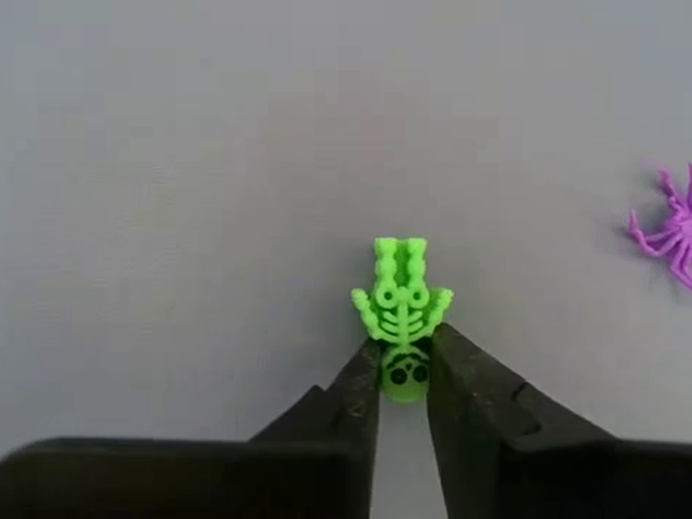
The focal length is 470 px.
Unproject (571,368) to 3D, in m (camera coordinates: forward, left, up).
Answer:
(0.119, -0.058, -0.028)

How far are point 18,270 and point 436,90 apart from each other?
9.9 centimetres

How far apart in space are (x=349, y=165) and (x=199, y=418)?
64 mm

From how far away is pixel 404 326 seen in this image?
3.81 inches

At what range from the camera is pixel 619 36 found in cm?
12.6

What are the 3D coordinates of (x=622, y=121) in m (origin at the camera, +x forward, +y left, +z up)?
(0.125, -0.074, 0.037)

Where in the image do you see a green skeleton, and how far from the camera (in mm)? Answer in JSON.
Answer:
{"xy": [405, 306], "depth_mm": 97}

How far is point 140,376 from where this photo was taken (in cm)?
9.5

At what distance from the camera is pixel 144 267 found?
0.10 meters

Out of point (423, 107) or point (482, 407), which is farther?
point (423, 107)

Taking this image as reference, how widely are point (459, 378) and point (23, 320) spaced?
8.4cm

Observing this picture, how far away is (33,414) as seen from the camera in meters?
0.09

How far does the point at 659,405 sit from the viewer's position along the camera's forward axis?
0.12 metres

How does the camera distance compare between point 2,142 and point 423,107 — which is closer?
point 2,142

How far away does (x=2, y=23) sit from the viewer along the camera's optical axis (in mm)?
91

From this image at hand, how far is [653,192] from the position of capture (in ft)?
0.41

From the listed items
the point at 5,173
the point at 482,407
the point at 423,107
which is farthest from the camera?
the point at 423,107

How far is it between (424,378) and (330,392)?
0.03 m
